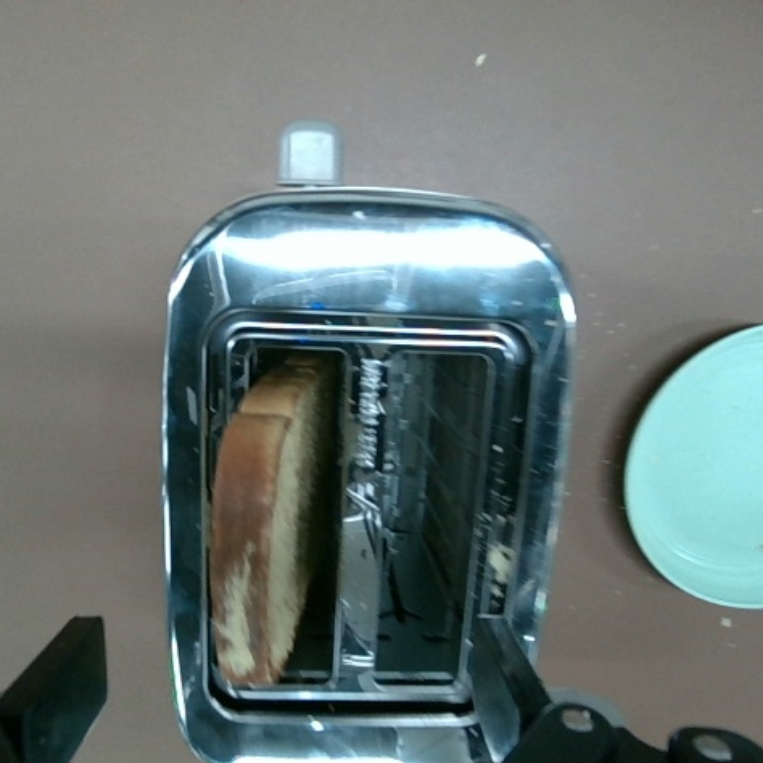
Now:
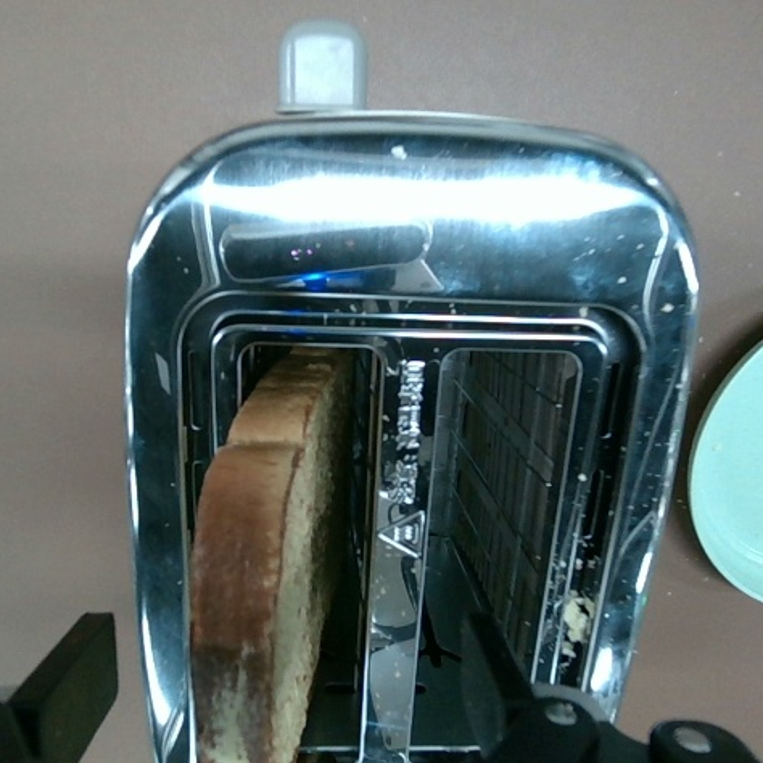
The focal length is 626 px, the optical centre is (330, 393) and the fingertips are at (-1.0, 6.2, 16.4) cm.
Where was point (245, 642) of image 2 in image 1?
[249, 541]
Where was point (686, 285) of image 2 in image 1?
[561, 306]
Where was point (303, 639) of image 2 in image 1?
[292, 573]
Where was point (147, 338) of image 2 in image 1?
[181, 342]
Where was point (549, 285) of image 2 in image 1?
[466, 306]
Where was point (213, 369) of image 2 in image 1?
[228, 366]
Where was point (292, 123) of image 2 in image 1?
[286, 194]
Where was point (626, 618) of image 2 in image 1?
[536, 560]
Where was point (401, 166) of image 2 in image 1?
[360, 224]
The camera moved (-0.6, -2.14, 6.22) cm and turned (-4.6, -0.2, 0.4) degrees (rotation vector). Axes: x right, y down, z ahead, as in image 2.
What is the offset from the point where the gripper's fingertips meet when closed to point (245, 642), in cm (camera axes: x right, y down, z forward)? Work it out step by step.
Same point in image 1: (249, 541)
Lens distortion: small
Without the rotation = (249, 541) rotated by (4.6, 0.2, -0.4) degrees = (253, 489)
Shift in y = 489 - 642 = -153 px
Pixels from centre = 489 - 393 = 96 px
Depth = (focal length * move down - pixels from centre * move ahead) / shift = (626 * (-2.14) - 96 * 6.22) / (-153) = (-1339.64 - 597.12) / (-153) = -1936.76 / (-153) = 12.7 cm
Right of the camera = (x - centre x) * depth / focal length = (245 - 330) * 12.7 / 626 = -1.7 cm
Down from the camera = (y - centre y) * depth / focal length = (642 - 393) * 12.7 / 626 = 5.1 cm
From the fingertips = (right, down, depth) - fingertips = (-1.7, 5.1, 12.7) - (-1.0, 6.2, 16.4) = (-0.7, -1.1, -3.7) cm
Is that point where the fingertips would close? maybe
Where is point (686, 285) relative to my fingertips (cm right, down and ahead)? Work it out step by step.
Same point in image 1: (561, 306)
Lens distortion: small
Without the rotation = (561, 306) rotated by (4.6, 0.2, -0.4) degrees = (566, 252)
Shift in x = 566 - 686 = -120 px
Pixels from centre = 566 - 330 = 236 px
Depth = (focal length * move right - pixels from centre * move ahead) / shift = (626 * (-0.6) - 236 * 6.22) / (-120) = (-375.6 - 1467.92) / (-120) = -1843.52 / (-120) = 15.4 cm
Right of the camera = (x - centre x) * depth / focal length = (686 - 330) * 15.4 / 626 = 8.8 cm
Down from the camera = (y - centre y) * depth / focal length = (285 - 393) * 15.4 / 626 = -2.7 cm
From the fingertips = (right, down, depth) - fingertips = (8.8, -2.7, 15.4) - (-1.0, 6.2, 16.4) = (9.8, -8.9, -1.0) cm
Is that point where the fingertips would close? no
